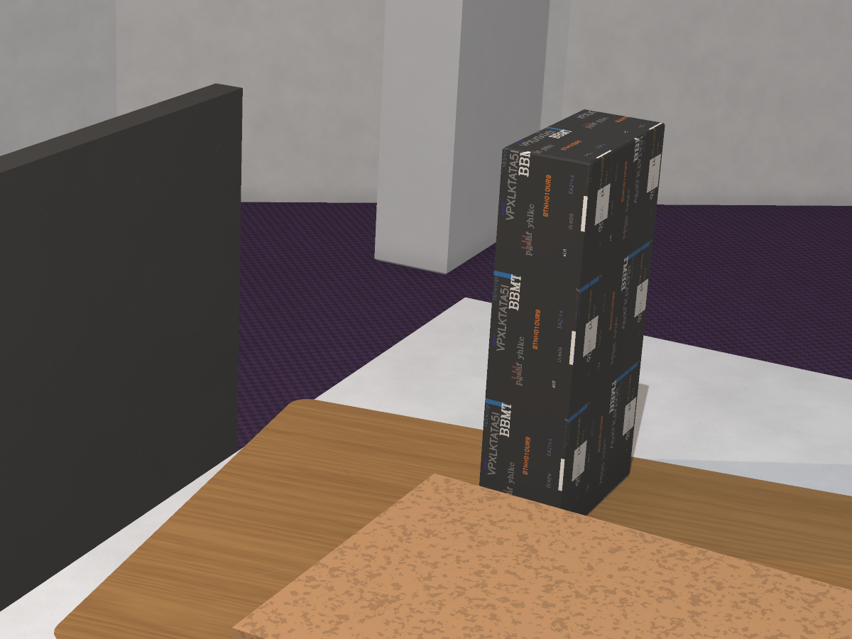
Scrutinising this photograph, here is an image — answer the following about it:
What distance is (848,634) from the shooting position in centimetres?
62.6

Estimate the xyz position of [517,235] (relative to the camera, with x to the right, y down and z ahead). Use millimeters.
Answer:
(39, -36, 752)

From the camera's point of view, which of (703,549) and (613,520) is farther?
(613,520)

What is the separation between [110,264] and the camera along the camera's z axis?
1.03 metres

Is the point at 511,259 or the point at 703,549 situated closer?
the point at 703,549

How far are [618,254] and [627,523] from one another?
0.13 m

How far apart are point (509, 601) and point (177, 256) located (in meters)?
0.51

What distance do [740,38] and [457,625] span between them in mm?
3265

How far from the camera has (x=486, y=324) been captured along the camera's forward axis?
3.422 ft

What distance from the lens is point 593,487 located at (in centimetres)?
81.5

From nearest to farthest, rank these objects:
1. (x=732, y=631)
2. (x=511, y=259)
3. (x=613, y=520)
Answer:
(x=732, y=631) → (x=511, y=259) → (x=613, y=520)

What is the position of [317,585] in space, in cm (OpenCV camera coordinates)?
(-3.9, 9.6, 63.9)

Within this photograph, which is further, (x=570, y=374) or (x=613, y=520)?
(x=613, y=520)

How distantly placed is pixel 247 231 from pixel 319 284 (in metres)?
0.33

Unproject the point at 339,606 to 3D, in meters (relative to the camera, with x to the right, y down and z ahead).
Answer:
(-0.031, 0.101, 0.626)

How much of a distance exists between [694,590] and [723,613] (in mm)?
18

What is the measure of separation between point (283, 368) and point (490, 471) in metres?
2.09

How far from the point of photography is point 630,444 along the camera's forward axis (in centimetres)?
85.0

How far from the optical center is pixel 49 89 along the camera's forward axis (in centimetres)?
356.5

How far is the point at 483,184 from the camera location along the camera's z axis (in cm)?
341.4

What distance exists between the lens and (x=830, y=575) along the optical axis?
2.542 feet

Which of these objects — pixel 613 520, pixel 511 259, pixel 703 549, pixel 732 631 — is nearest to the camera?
pixel 732 631

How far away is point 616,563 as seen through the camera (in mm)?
667
